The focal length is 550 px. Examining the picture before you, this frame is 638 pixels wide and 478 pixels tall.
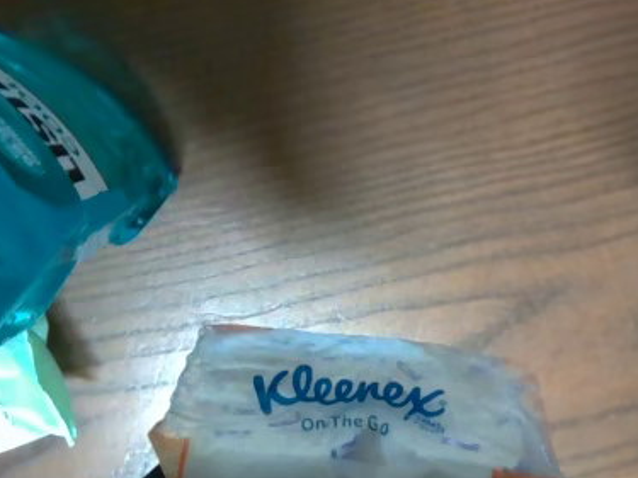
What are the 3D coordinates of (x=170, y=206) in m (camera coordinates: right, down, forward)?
(-0.052, -0.011, 0.197)

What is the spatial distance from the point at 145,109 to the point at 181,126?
13 mm

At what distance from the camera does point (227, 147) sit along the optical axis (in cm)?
19.6

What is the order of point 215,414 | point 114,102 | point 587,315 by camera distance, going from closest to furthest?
point 215,414
point 114,102
point 587,315

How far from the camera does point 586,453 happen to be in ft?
0.781

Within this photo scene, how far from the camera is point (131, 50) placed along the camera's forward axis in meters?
0.186

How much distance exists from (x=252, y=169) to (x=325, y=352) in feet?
0.432

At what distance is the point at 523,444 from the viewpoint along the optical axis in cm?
6.5

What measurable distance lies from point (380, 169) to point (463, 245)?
4.5cm

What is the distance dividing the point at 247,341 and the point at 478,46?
162 millimetres

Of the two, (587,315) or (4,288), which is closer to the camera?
(4,288)

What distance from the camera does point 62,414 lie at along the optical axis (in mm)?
181

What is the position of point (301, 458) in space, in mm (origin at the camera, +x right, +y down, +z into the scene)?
(-2, 25, 63)

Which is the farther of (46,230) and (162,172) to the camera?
(162,172)

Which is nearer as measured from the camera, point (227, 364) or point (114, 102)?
point (227, 364)

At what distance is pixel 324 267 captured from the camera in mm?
208

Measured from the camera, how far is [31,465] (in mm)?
210

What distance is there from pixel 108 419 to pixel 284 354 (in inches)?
6.39

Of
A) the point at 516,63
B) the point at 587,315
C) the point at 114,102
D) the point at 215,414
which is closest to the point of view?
the point at 215,414

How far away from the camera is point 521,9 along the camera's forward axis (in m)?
0.198

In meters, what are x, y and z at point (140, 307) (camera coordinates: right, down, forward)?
(-0.065, 0.025, 0.203)

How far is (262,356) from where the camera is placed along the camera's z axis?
7.5 cm
